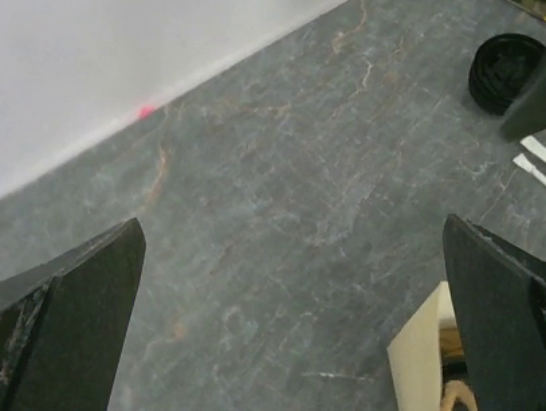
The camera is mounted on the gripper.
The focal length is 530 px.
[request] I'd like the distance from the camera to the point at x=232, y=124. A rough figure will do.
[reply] approximately 65cm
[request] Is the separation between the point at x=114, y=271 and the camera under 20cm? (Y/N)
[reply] Y
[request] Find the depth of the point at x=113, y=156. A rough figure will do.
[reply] approximately 66cm
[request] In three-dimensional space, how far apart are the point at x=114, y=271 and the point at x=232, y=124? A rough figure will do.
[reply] approximately 53cm
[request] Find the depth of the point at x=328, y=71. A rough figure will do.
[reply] approximately 66cm
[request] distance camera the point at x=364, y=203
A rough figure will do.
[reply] approximately 58cm
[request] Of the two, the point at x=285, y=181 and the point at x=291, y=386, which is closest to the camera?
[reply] the point at x=291, y=386
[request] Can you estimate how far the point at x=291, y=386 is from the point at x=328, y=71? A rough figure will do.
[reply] approximately 37cm
